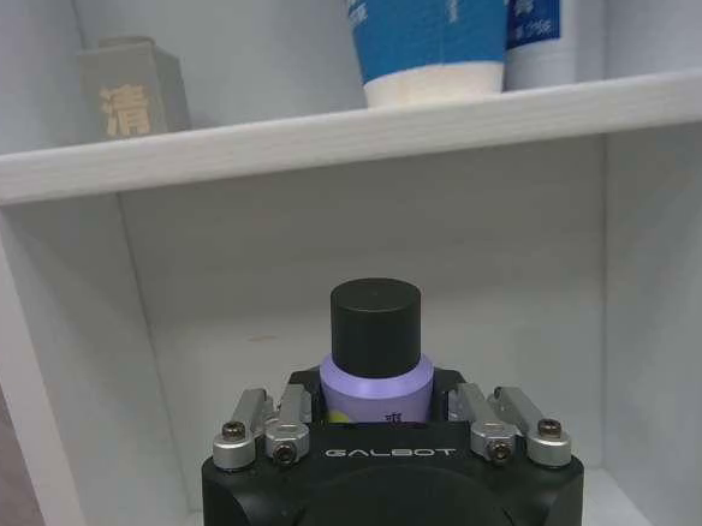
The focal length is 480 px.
I need to know which is nearer the camera, the surface at (547, 11) or the surface at (595, 304). Use a full sentence.
Answer: Between the surface at (547, 11) and the surface at (595, 304), the one that comes first in depth is the surface at (547, 11).
Compute the norm of the vector from the grey box at pixel (131, 87) to the surface at (202, 36). I need it in inches. No need to be exact. Use a full sentence.
Answer: Going straight from the grey box at pixel (131, 87) to the surface at (202, 36) covers 3 inches.
Depth check: which is nearer the camera, the grey box at pixel (131, 87) or the surface at (235, 281)? Use a full sentence.
Answer: Looking at the grey box at pixel (131, 87) and the surface at (235, 281), the camera sits closer to the grey box at pixel (131, 87).
Please compute the straight-line distance between the surface at (519, 60) and the surface at (235, 281). I need it in inches. No need to be exact. Use a full sentence.
Answer: The straight-line distance between the surface at (519, 60) and the surface at (235, 281) is 7 inches.
Roughly how far is the surface at (547, 11) from the surface at (595, 304) in the actual scene? I need it in inches. No need to be exact. Use a full sentence.
Answer: Taking depth into account, the surface at (547, 11) and the surface at (595, 304) are 6 inches apart.
